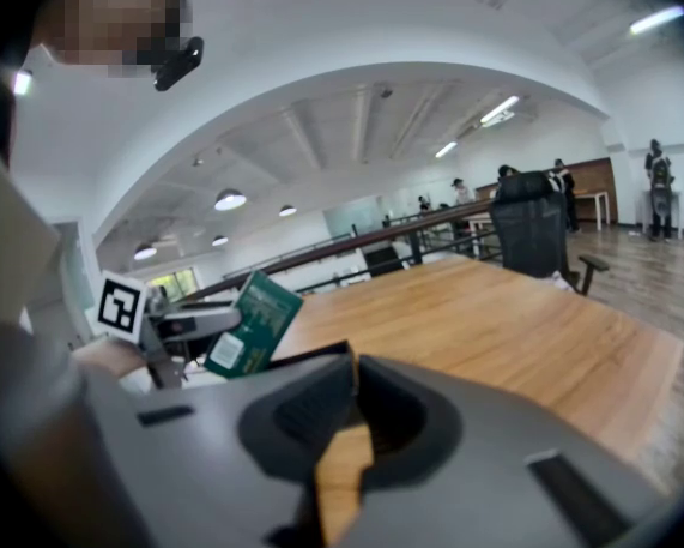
Operator: Checking: how far is the surface at (443, 170) from my camera right now (cm)? Round it. Write numbers in words.
Robot: Five hundred twenty-two centimetres
Operator: Estimate the camera's range to the surface at (271, 206). (Unit: cm) Round it. Write numbers in words.
Robot: Five hundred eighty-seven centimetres
Operator: Locate a packet with one point.
Robot: (254, 323)
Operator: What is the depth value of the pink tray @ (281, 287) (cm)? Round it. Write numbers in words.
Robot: No pink tray in this image
